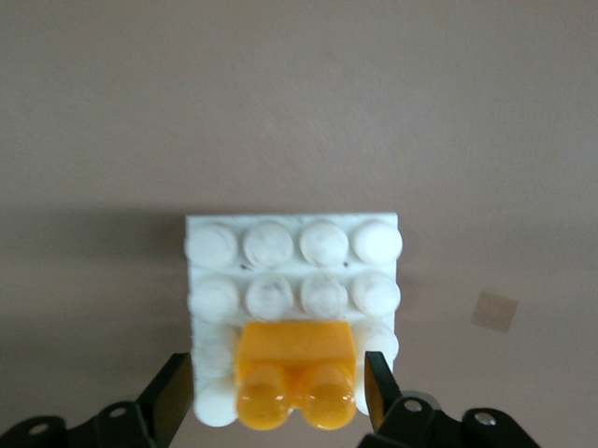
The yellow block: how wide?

2.3 in.

